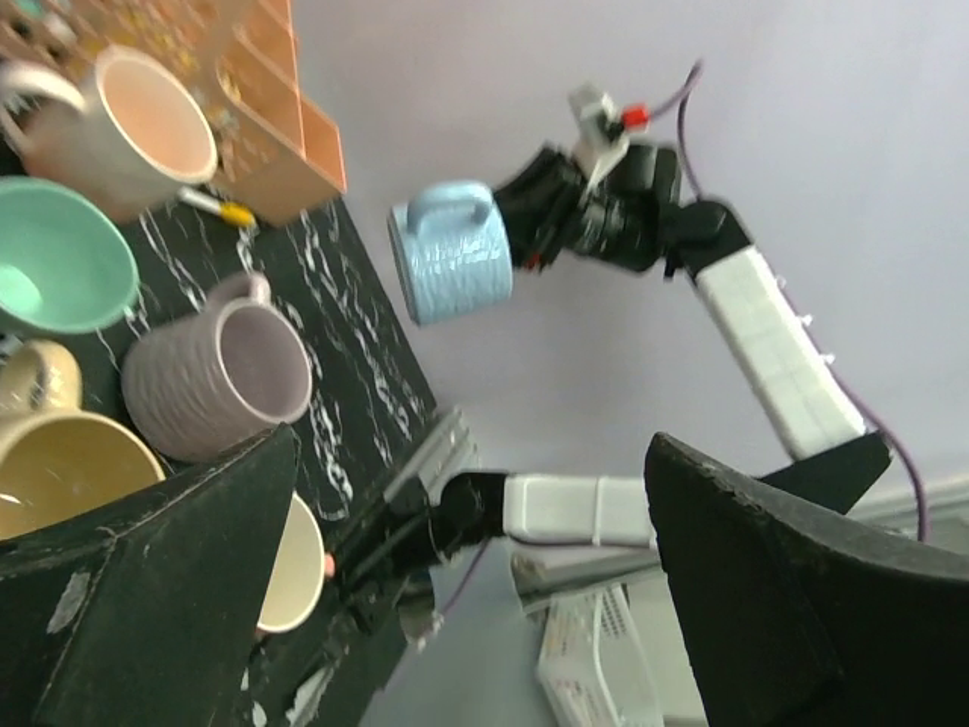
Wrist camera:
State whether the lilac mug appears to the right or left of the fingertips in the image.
left

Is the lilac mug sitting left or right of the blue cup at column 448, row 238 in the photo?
left

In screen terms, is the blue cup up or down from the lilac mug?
up

